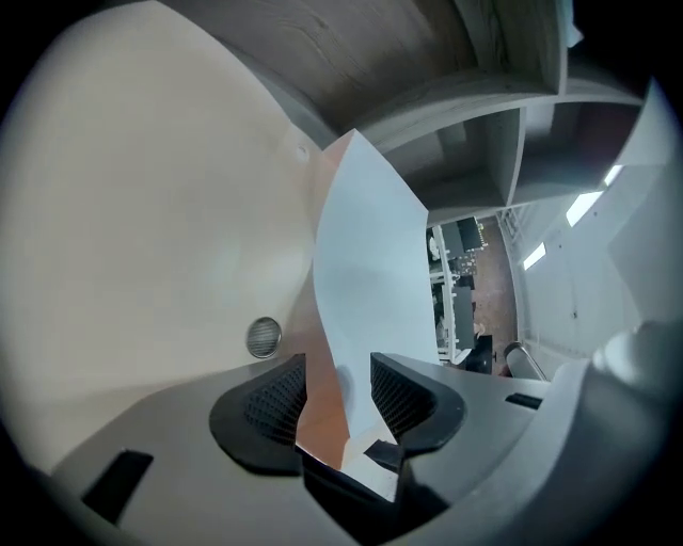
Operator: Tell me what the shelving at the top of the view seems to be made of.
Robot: It seems to be made of wood or wood-effect board, with a visible grain pattern.
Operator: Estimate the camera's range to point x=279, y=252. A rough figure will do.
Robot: Roughly 12 cm.
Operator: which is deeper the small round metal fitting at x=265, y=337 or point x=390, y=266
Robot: Point x=390, y=266.
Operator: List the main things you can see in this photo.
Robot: A gripper with black ridged fingertips, a large cream-coloured surface with a small round fitting, a pale sheet-like piece, grey shelving, and a room with bright ceiling lights are in view.
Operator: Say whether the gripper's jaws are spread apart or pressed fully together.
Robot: The jaws are spread apart, with a visible gap between the black fingertips.
